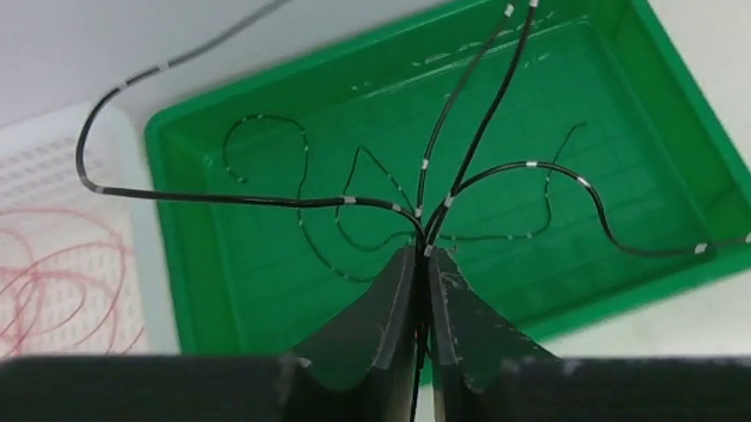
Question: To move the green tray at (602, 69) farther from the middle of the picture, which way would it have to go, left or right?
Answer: right

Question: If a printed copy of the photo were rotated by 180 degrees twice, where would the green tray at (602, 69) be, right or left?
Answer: right

